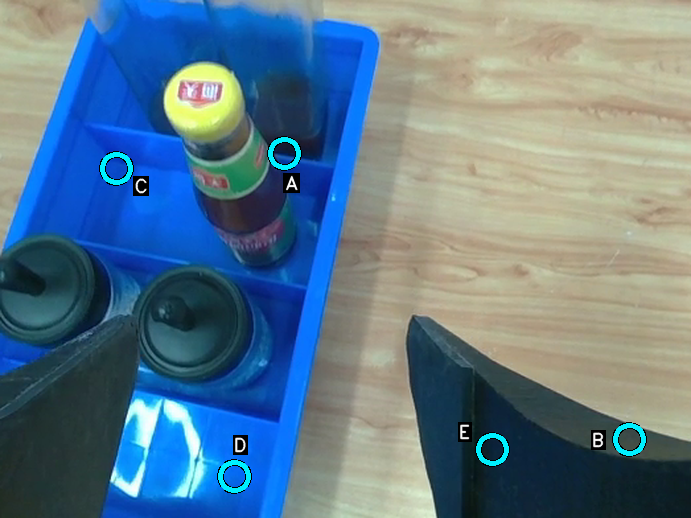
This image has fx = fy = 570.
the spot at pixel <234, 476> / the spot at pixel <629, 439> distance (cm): 34.0
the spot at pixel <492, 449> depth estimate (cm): 8.8
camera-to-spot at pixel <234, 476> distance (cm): 37.3
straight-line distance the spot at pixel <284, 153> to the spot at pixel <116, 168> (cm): 13.4
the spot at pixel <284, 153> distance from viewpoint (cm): 40.4
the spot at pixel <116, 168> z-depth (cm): 42.4
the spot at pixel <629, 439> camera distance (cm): 7.5
